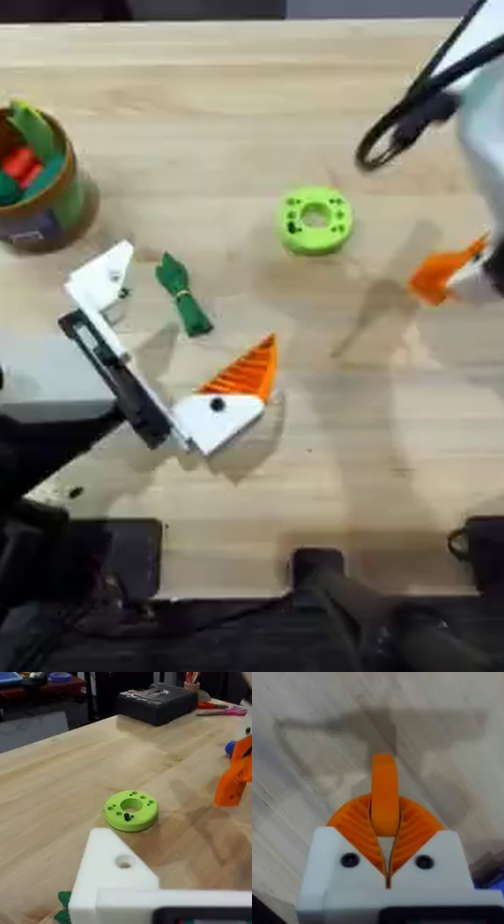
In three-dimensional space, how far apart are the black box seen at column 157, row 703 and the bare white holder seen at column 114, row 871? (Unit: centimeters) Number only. 69.0
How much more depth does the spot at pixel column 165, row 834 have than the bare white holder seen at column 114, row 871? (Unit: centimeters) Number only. 29.5
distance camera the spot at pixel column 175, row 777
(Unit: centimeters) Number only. 52.7
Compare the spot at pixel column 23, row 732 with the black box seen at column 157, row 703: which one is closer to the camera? black box seen at column 157, row 703
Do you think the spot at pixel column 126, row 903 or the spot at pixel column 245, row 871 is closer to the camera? spot at pixel column 126, row 903
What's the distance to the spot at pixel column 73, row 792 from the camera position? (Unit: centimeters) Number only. 49.0
